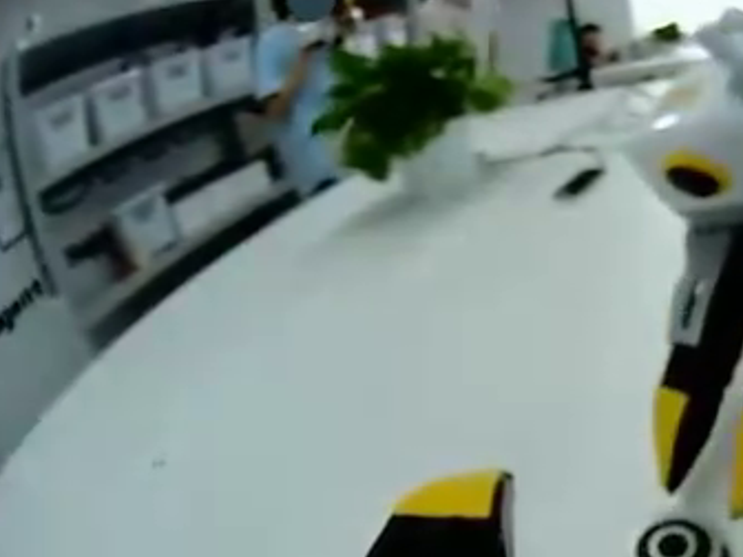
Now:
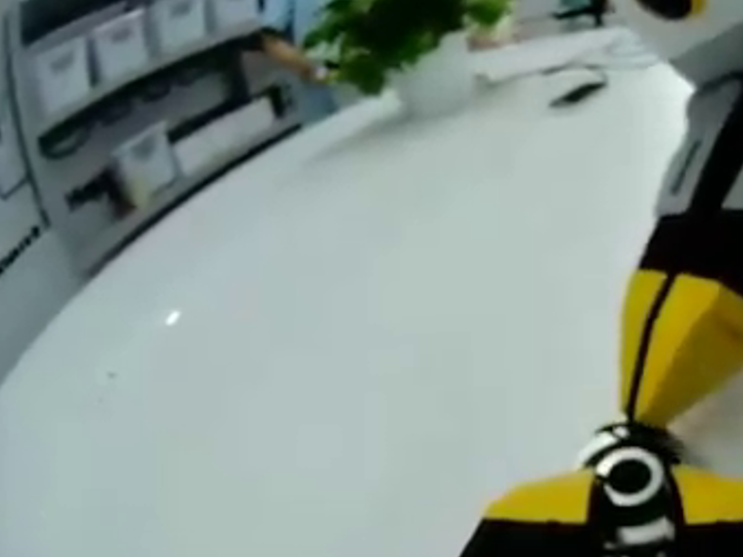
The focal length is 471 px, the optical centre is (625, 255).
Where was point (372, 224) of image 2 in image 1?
[405, 325]
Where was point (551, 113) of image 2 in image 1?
[555, 204]
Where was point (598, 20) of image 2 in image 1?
[584, 82]
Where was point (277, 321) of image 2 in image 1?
[334, 423]
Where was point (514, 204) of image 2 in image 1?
[537, 310]
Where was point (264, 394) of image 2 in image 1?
[339, 493]
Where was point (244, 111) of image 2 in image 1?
[240, 174]
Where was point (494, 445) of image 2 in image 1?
[559, 531]
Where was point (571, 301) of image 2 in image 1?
[603, 408]
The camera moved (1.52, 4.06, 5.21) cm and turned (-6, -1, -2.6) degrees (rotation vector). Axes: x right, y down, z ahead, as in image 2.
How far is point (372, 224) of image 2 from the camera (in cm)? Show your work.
In image 1: (405, 325)
Lens distortion: too large to triangulate
Estimated depth ≈ 35.9 cm
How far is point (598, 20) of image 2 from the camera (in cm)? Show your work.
In image 1: (584, 82)
Lens distortion: too large to triangulate
Estimated depth ≈ 200.2 cm
